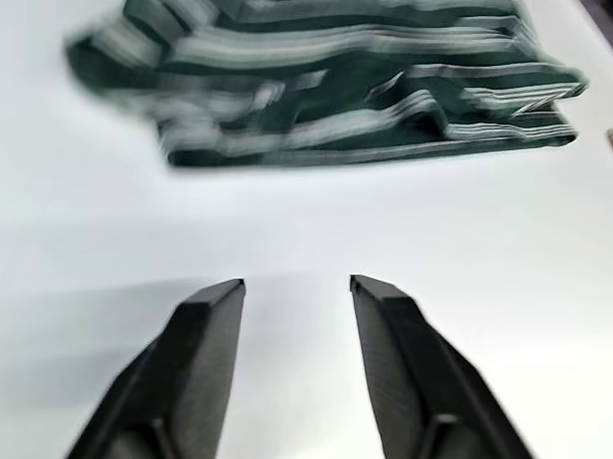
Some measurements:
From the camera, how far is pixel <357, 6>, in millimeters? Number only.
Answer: 239
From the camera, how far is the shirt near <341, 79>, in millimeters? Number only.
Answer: 209
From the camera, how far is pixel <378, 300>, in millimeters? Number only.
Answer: 76
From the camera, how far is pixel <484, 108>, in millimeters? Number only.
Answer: 239
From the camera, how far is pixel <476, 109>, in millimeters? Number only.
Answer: 236
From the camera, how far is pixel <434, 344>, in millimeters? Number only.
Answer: 63
